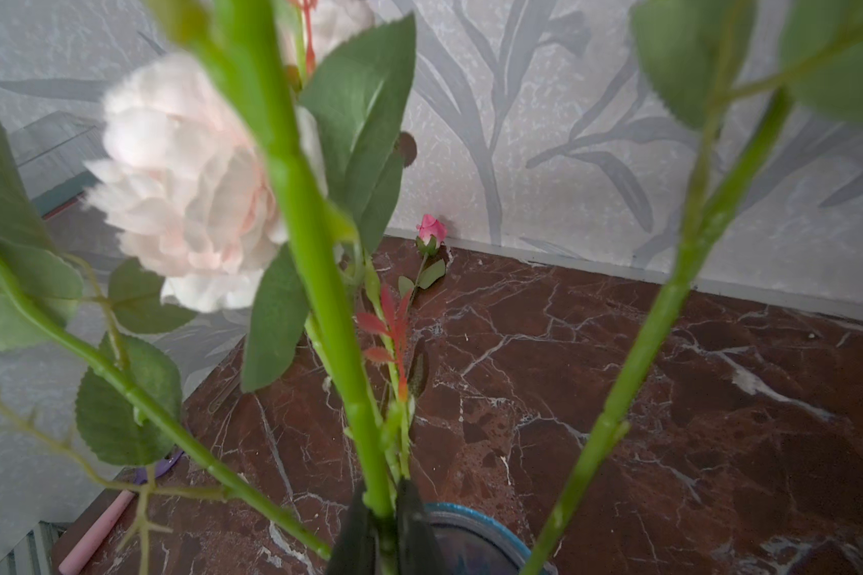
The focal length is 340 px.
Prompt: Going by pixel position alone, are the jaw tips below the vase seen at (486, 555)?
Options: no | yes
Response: no

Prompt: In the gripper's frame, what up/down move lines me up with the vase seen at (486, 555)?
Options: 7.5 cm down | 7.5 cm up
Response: 7.5 cm down

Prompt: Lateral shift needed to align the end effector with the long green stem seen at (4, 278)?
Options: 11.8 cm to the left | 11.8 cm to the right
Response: 11.8 cm to the left

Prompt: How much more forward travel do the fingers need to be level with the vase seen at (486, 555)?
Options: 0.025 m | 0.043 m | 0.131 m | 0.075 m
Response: 0.025 m

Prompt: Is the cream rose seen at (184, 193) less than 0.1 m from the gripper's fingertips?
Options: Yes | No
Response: Yes

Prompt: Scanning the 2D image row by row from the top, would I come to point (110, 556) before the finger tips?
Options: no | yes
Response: no

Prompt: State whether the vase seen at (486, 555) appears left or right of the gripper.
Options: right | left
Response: right

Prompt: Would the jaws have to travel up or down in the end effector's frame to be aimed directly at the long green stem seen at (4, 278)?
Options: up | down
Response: up

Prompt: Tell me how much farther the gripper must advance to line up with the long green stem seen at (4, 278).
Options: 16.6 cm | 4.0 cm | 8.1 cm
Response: 4.0 cm

